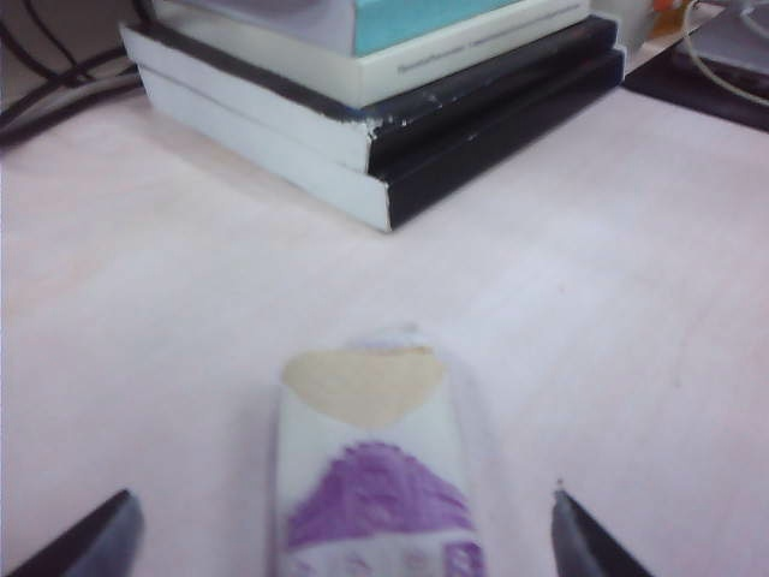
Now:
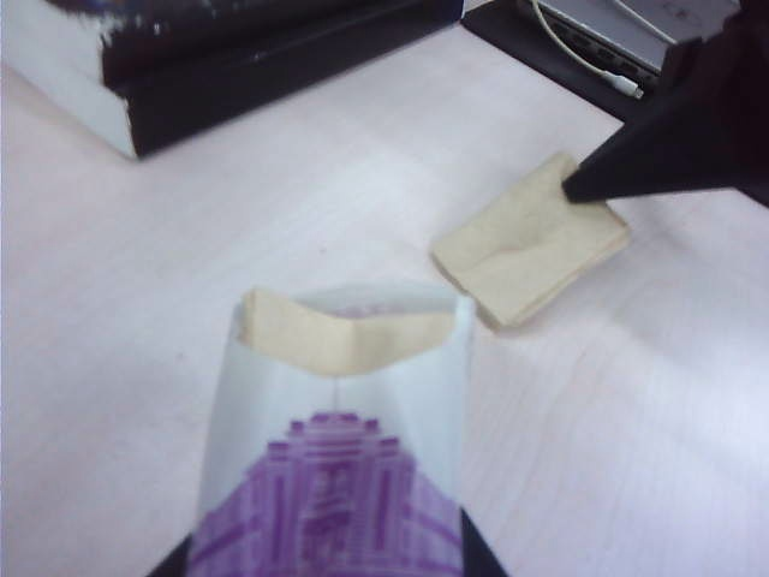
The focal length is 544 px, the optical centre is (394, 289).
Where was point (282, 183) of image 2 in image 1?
[509, 237]
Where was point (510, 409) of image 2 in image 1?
out of view
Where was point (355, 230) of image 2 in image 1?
[586, 270]
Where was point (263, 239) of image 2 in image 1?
[508, 285]
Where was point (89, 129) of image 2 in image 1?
[348, 214]
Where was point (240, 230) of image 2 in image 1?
[487, 279]
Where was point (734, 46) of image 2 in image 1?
out of view
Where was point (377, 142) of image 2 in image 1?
[580, 194]
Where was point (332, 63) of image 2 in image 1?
[523, 135]
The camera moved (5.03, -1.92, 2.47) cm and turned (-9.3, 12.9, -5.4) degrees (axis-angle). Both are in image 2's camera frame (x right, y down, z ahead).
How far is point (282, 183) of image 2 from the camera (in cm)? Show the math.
Match in image 1: (509, 237)
Lens distortion: small
With the camera's turn undone = (509, 237) rotated by (9.3, -12.9, 5.4) degrees = (395, 153)
Parallax in x = 395 - 282 = 113 px
Pixels from centre = 395 - 394 = 1 px
Depth = (focal length * move right - pixels from centre * move ahead) / parallax = (544 * 5.03 - 1 * 2.47) / 113 = (2736.32 - 2.47) / 113 = 2733.85 / 113 = 24.2 cm
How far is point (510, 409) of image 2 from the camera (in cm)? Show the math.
Match in image 1: out of view, so can't triangulate
Estimated depth: about 20.2 cm
